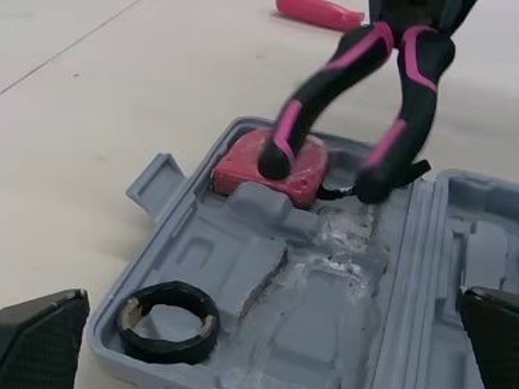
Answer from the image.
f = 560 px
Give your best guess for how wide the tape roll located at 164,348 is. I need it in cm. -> About 4.3 centimetres
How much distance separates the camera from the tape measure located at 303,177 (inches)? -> About 12.1 inches
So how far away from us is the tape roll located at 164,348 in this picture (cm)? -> About 22.3 centimetres
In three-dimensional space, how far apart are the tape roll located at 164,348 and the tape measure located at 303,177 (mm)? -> About 134 millimetres
